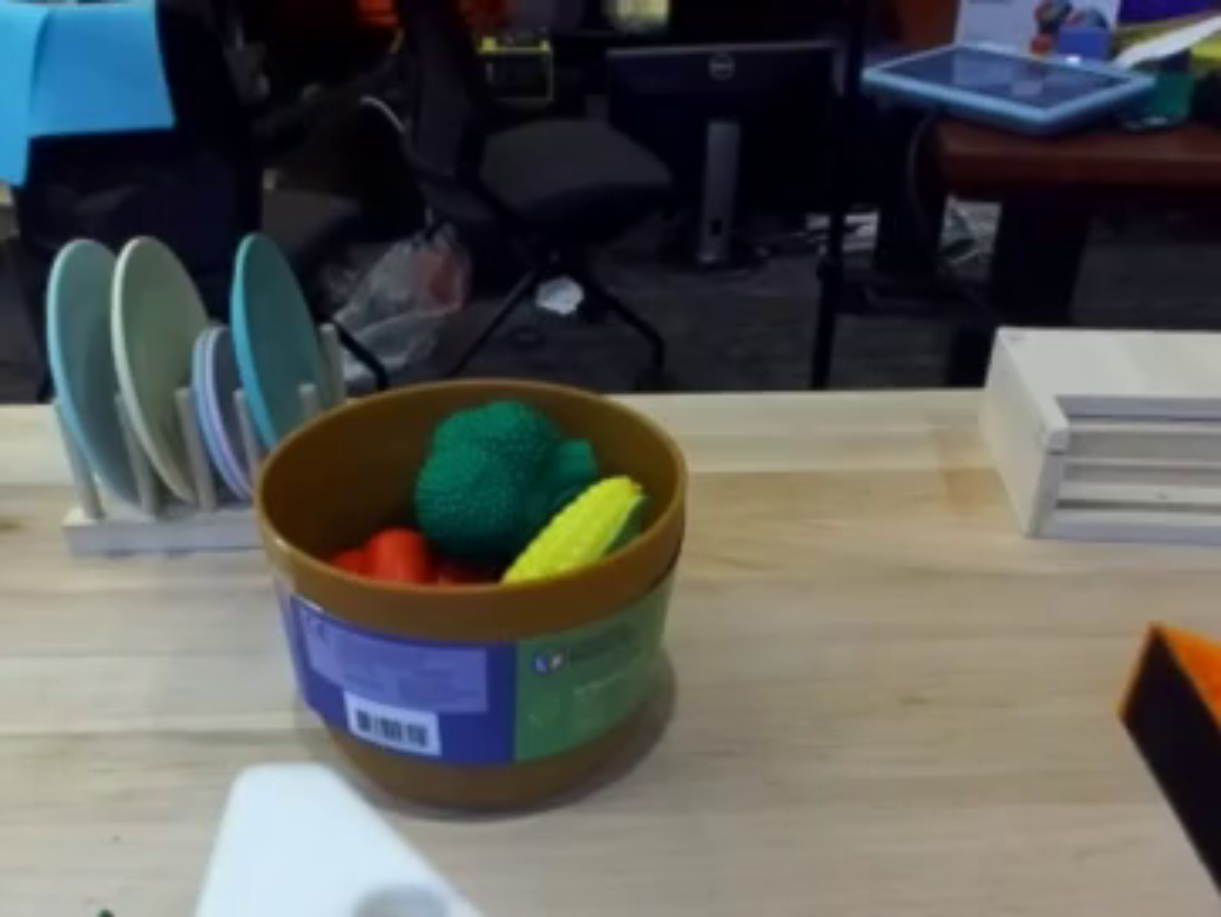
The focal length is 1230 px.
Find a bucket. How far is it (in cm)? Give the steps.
Location: (480, 686)
Endpoints: (281, 595), (666, 595)
Apparent size = 666 - 281 = 385 px
Actual size: about 11.8 cm
Depth = focal length * actual size / apparent size = 1230 * 11.8 / 385 = 37.7 cm
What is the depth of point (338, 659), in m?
0.374
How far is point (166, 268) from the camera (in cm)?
52.7
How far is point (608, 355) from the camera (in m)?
2.760
